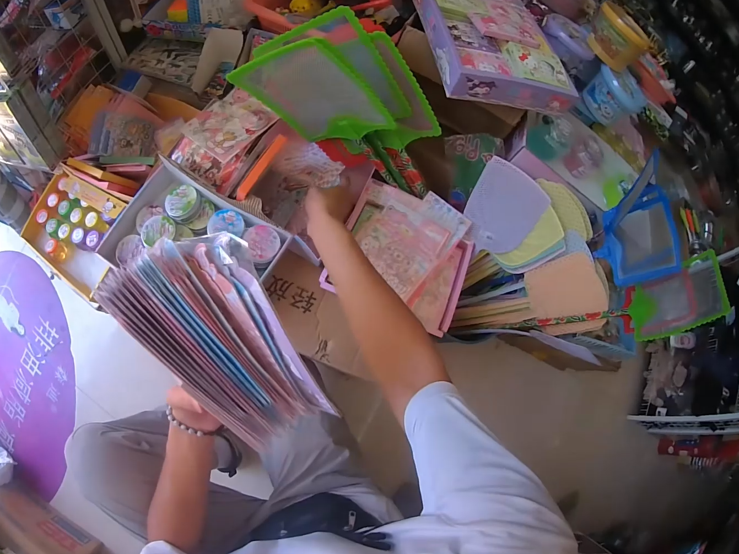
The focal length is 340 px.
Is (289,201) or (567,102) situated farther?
(289,201)

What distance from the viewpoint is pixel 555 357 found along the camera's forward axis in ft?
3.418

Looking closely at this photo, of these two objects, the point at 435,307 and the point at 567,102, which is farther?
the point at 435,307

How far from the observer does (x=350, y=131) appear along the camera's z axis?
51.1 cm

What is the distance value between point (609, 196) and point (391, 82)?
0.663 metres

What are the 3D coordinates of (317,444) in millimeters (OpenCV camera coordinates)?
(-81, 299, 548)

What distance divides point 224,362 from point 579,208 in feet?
2.152

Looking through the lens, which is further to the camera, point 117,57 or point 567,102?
point 117,57

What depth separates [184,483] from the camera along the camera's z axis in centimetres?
31.7

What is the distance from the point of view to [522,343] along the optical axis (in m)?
1.068

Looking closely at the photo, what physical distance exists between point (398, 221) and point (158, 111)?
0.597 metres

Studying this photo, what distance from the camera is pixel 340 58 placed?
35.0 centimetres

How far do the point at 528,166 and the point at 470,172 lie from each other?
0.400 feet

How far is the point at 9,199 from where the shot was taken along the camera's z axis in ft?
1.712

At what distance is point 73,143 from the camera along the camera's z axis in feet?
1.704

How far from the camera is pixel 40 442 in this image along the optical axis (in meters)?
0.595

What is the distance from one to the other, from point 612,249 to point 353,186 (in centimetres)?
53.2

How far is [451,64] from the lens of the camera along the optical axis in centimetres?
39.9

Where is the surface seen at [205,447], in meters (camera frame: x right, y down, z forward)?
(-0.196, 0.221, 0.354)

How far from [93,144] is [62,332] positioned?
2.025 feet

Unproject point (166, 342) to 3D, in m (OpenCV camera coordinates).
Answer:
(-0.162, 0.055, 0.235)
